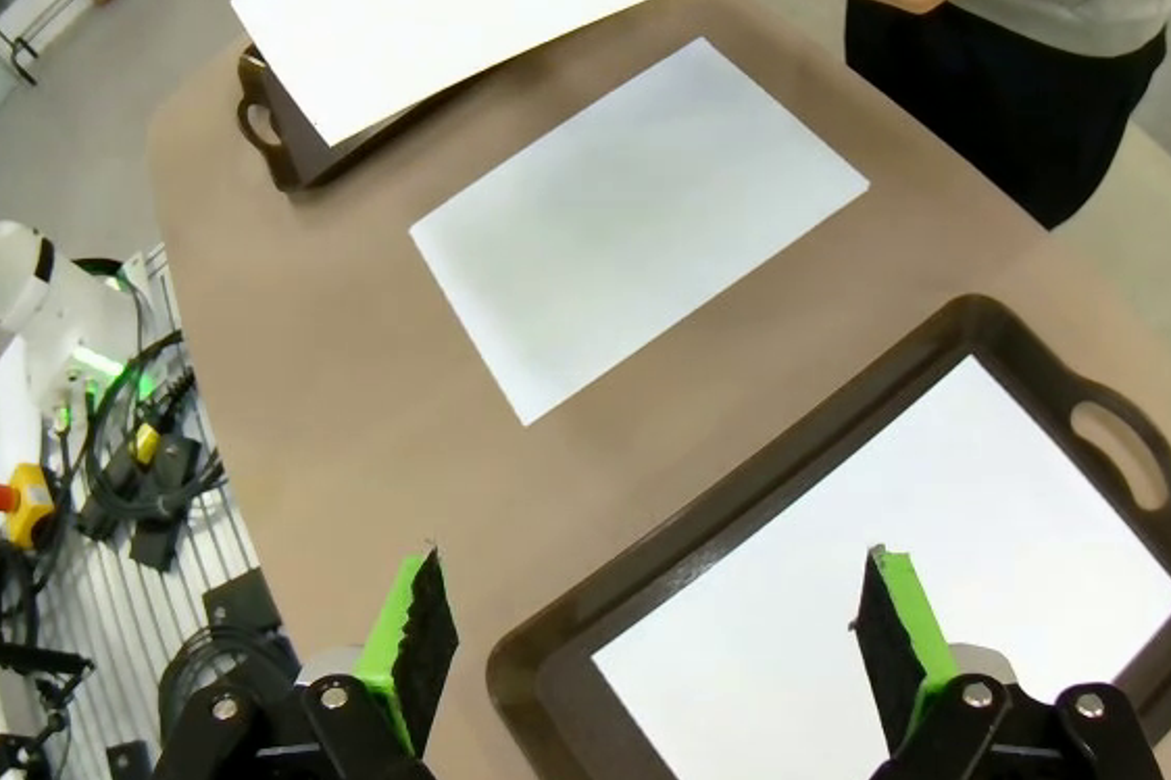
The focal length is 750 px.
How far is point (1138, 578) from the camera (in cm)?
36.7
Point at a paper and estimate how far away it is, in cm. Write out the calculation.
Pixel: (682, 180)
Endpoints: (466, 327), (784, 110)
Apparent span = √((784 − 466)² + (327 − 110)²) = 385 px
Real span ≈ 29.5 cm
Depth = focal length × real span / apparent span = 750 × 29.5 / 385 = 57.5 cm
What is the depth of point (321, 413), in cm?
53.3
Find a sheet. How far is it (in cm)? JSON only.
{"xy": [738, 678], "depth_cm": 39.6}
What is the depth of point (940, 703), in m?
0.089
